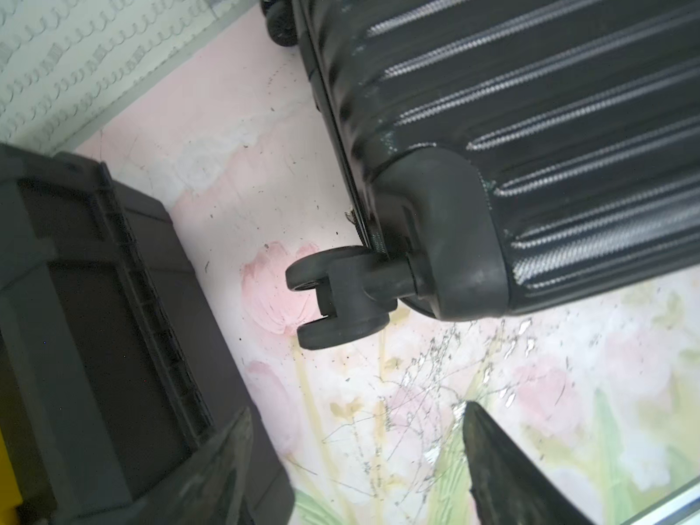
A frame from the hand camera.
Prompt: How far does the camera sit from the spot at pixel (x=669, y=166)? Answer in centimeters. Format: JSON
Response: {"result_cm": 10.3}

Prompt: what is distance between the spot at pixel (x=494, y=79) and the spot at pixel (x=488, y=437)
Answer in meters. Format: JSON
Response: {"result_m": 0.123}

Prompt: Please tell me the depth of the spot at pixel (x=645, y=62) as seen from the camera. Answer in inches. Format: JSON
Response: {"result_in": 4.2}

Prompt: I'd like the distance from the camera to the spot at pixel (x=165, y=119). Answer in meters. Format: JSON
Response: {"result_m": 0.415}

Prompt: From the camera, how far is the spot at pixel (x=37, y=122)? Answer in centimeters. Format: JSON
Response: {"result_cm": 41.6}

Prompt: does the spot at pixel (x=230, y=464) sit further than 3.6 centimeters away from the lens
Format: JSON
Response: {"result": true}

